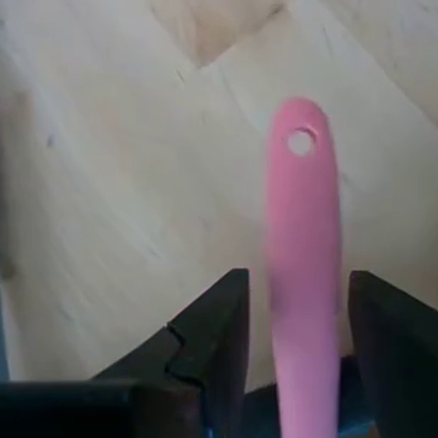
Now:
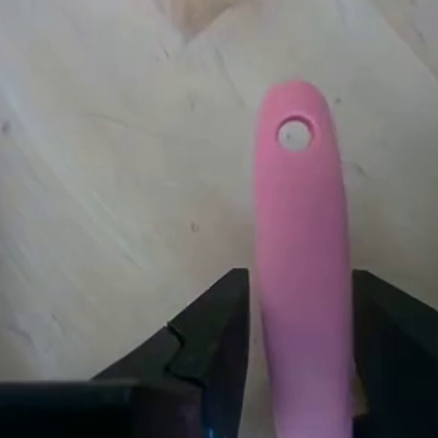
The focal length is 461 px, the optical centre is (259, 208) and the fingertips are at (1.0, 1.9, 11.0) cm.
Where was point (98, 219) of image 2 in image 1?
[126, 217]
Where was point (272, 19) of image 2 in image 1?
[271, 49]
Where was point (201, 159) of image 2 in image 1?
[211, 166]
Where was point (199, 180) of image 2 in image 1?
[208, 183]
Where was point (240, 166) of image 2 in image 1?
[243, 171]
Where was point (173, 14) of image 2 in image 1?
[187, 47]
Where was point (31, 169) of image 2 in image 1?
[71, 176]
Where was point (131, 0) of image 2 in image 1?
[153, 36]
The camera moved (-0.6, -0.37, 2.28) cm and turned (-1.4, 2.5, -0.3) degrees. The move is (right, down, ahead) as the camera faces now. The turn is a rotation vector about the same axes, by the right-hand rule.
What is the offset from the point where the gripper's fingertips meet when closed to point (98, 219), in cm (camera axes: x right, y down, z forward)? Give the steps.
In image 1: (126, 217)
Lens distortion: small
Corrected for the turn = (126, 217) rotated by (1.4, -2.5, 0.3) degrees = (104, 205)
Parallax in y = 205 - 219 = -14 px
Pixels from centre = 205 - 208 = -3 px
Depth = (focal length * move down - pixels from centre * move ahead) / parallax = (461 * (-0.37) - (-3) * 2.28) / (-14) = (-170.57 - (-6.84)) / (-14) = -163.73 / (-14) = 11.7 cm
Right of the camera = (x - centre x) * depth / focal length = (98 - 259) * 11.7 / 461 = -4.1 cm
Down from the camera = (y - centre y) * depth / focal length = (219 - 208) * 11.7 / 461 = 0.3 cm
From the fingertips = (right, down, depth) - fingertips = (-4.1, 0.3, 11.7) - (1.0, 1.9, 11.0) = (-5.1, -1.6, 0.7) cm
If I closed now, would that point be between the fingertips? no
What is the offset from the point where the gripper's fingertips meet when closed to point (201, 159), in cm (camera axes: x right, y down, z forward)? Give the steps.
In image 1: (211, 166)
Lens distortion: small
Corrected for the turn = (211, 166) rotated by (1.4, -2.5, 0.3) degrees = (191, 154)
Parallax in x = 191 - 201 = -10 px
Pixels from centre = 191 - 259 = -68 px
Depth = (focal length * move right - pixels from centre * move ahead) / parallax = (461 * (-0.6) - (-68) * 2.28) / (-10) = (-276.6 - (-155.04)) / (-10) = -121.56 / (-10) = 12.2 cm
Right of the camera = (x - centre x) * depth / focal length = (201 - 259) * 12.2 / 461 = -1.5 cm
Down from the camera = (y - centre y) * depth / focal length = (159 - 208) * 12.2 / 461 = -1.3 cm
From the fingertips = (right, down, depth) - fingertips = (-1.5, -1.3, 12.2) - (1.0, 1.9, 11.0) = (-2.5, -3.2, 1.2) cm
If I closed now, would that point be between the fingertips? no
